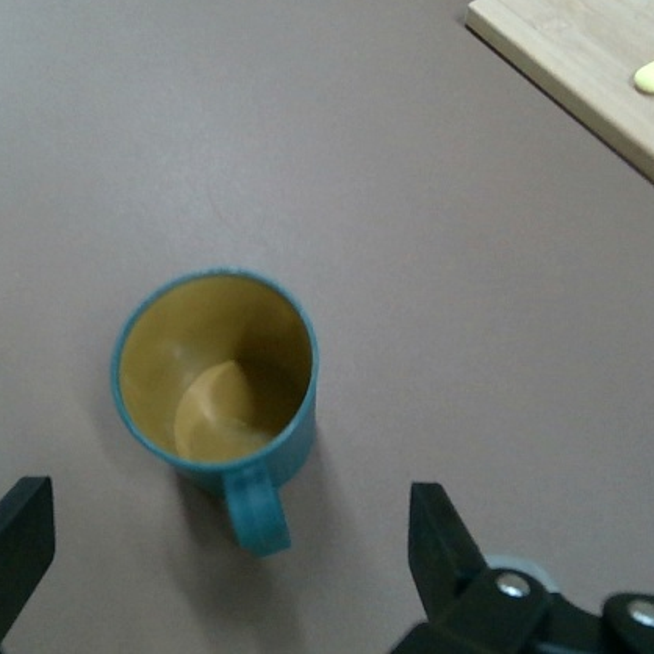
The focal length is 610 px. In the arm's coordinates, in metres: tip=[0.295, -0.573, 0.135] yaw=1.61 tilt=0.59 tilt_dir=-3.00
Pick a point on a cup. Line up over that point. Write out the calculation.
Cup: pixel (215, 357)
Going straight down, the gripper lands at: (256, 540)
Error right in the image ≈ -0.028 m
Error up in the image ≈ 0.098 m
Image right, in the arm's axes = (cos(yaw), sin(yaw)) = (cos(1.61), sin(1.61)) = (-0.039, 0.999)
Image up, in the arm's axes = (-sin(yaw), cos(yaw)) = (-0.999, -0.039)
Move = error right × image right + error up × image up = -0.028 × (-0.039, 0.999) + 0.098 × (-0.999, -0.039) = (-0.097, -0.032) m
Target = tip + move = (0.295, -0.573) + (-0.097, -0.032) = (0.198, -0.605) m
Length of the move = √((-0.097)² + (-0.032)²) = 0.102 m
Lined up before moving (within 0.02 m)? 0.102 ≥ 0.02, so no
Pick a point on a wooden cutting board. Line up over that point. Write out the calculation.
Wooden cutting board: pixel (576, 24)
Going straight down, the gripper lands at: (256, 540)
Error right in the image ≈ 0.218 m
Error up in the image ≈ 0.335 m
Image right, in the arm's axes = (cos(yaw), sin(yaw)) = (cos(1.61), sin(1.61)) = (-0.039, 0.999)
Image up, in the arm's axes = (-sin(yaw), cos(yaw)) = (-0.999, -0.039)
Move = error right × image right + error up × image up = 0.218 × (-0.039, 0.999) + 0.335 × (-0.999, -0.039) = (-0.343, 0.205) m
Target = tip + move = (0.295, -0.573) + (-0.343, 0.205) = (-0.048, -0.368) m
Length of the move = √((-0.343)² + 0.205²) = 0.400 m
Lined up before moving (within 0.02 m)? 0.400 ≥ 0.02, so no
